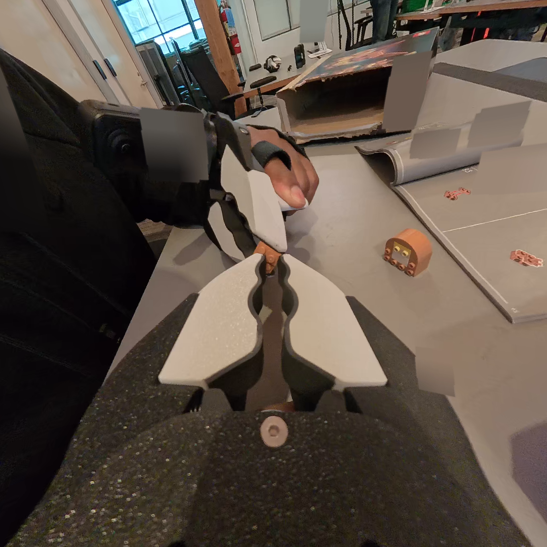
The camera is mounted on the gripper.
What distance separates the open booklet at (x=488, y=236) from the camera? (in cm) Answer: 19.9cm.
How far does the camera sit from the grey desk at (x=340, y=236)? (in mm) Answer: 251mm.
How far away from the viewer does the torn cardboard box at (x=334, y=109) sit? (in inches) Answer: 20.9in.
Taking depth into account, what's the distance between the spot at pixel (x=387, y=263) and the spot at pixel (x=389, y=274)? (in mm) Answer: 13mm.
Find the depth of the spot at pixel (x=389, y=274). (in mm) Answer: 203mm.
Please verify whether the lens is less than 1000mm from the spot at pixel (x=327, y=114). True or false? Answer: True.
